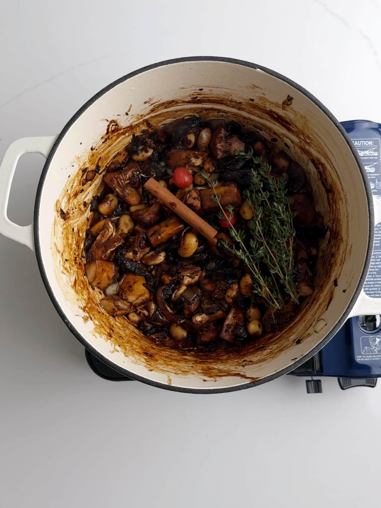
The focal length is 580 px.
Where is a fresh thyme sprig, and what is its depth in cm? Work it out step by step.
Pixel: (264, 232)
Opposite edges: (249, 150), (278, 307)
Apparent span = sqrt((278 - 249)^2 + (307 - 150)^2) = 160 px
Physical span: about 14.7 cm
Depth = focal length * physical span / apparent span = 580 * 14.7 / 160 = 53.3 cm
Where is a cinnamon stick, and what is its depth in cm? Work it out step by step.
Pixel: (181, 209)
Opposite edges: (146, 181), (215, 239)
Apparent span = sqrt((215 - 146)^2 + (239 - 181)^2) = 90 px
Physical span: about 8.3 cm
Depth = focal length * physical span / apparent span = 580 * 8.3 / 90 = 53.5 cm
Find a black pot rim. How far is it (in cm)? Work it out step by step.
Pixel: (173, 386)
Opposite edges: (48, 295), (358, 158)
Apparent span = sqrt((358 - 48)^2 + (295 - 158)^2) = 339 px
Physical span: about 27.4 cm
Depth = focal length * physical span / apparent span = 580 * 27.4 / 339 = 46.9 cm
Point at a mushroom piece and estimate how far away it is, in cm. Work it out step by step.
Pixel: (126, 183)
Opposite edges: (117, 171), (139, 203)
Apparent span = sqrt((139 - 117)^2 + (203 - 171)^2) = 39 px
Physical span: about 3.7 cm
Depth = focal length * physical span / apparent span = 580 * 3.7 / 39 = 55.0 cm
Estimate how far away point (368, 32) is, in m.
0.624
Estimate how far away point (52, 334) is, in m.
0.607
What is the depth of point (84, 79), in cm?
61.3
